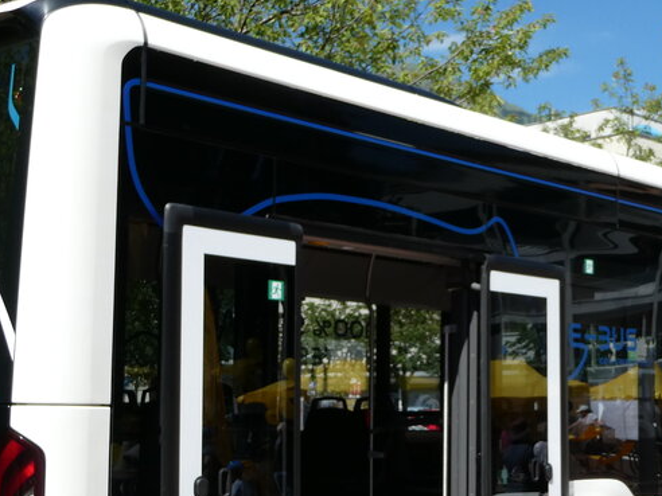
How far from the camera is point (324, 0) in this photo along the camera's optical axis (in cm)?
1176

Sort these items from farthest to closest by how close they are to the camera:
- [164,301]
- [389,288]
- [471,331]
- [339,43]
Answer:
[339,43] > [389,288] > [471,331] > [164,301]

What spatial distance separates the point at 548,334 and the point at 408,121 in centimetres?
147

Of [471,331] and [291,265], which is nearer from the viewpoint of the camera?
[291,265]

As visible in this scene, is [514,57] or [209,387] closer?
[209,387]

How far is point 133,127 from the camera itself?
491cm

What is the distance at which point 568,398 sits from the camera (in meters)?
6.67

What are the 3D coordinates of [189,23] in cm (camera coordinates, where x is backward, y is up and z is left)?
(-534, 97, 61)

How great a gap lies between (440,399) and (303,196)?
2.13 metres

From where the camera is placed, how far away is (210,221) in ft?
16.5

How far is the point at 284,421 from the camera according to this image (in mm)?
5245

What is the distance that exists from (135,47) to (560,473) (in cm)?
328

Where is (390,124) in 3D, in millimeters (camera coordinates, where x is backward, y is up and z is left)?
(-5998, 608, -302)

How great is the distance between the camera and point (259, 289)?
17.1 ft

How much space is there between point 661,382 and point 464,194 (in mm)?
2116

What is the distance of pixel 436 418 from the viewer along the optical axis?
7207mm

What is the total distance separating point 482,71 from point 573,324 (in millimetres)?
7166

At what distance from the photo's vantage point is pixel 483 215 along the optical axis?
6410 mm

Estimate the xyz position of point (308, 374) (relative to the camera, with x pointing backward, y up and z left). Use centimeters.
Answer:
(-743, -79, 14)

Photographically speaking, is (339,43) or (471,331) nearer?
(471,331)

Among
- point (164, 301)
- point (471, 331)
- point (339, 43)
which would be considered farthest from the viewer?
point (339, 43)

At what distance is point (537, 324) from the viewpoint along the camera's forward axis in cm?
653

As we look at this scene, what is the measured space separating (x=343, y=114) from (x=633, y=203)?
249 cm
